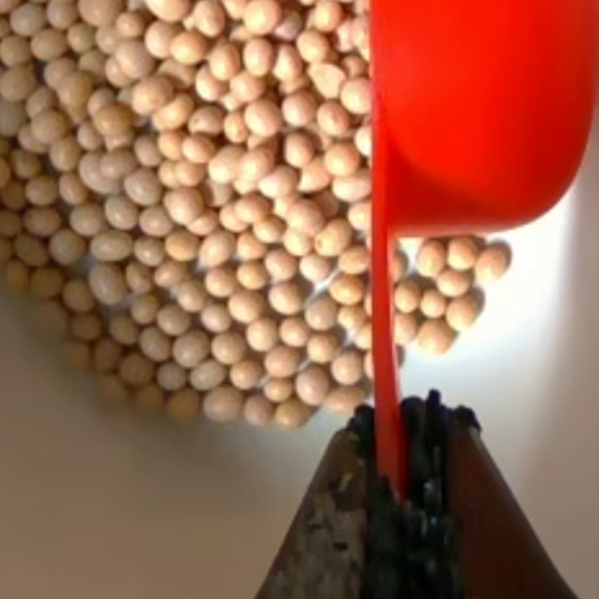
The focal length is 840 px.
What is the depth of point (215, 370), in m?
0.171
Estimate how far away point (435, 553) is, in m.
0.068
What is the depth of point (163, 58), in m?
0.162
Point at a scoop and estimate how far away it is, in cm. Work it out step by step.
Location: (484, 40)
Endpoints: (373, 149), (584, 149)
Apparent size = 584 − 373 = 211 px
True size ≈ 2.7 cm
Depth = focal length × true size ÷ apparent size = 840 × 2.7 ÷ 211 = 10.7 cm
